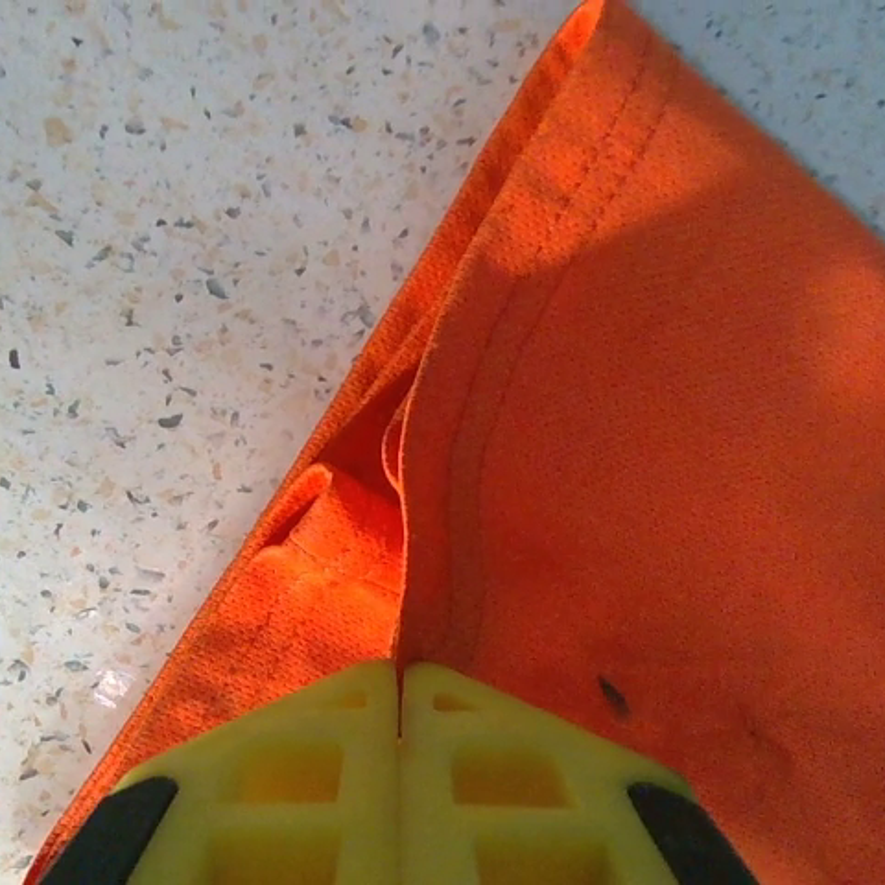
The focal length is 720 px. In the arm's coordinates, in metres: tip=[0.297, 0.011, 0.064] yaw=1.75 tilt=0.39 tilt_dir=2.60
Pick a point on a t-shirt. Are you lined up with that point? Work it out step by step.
T-shirt: pixel (684, 461)
Spot straight below the gripper: (340, 585)
Offset right in the image ≈ 0.072 m
Offset up in the image ≈ 0.021 m
Image right, in the arm's axes = (cos(yaw), sin(yaw)) = (cos(1.75), sin(1.75)) = (-0.178, 0.984)
Image up, in the arm's axes = (-sin(yaw), cos(yaw)) = (-0.984, -0.178)
Move = offset right * image right + offset up * image up = 0.072 * (-0.178, 0.984) + 0.021 * (-0.984, -0.178) = (-0.033, 0.067) m
New position = tip + move = (0.297, 0.011) + (-0.033, 0.067) = (0.264, 0.078) m
Length of the move = sqrt((-0.033)^2 + 0.067^2) = 0.075 m
Lined up (within 0.02 m)? 0.075 >= 0.02, so no
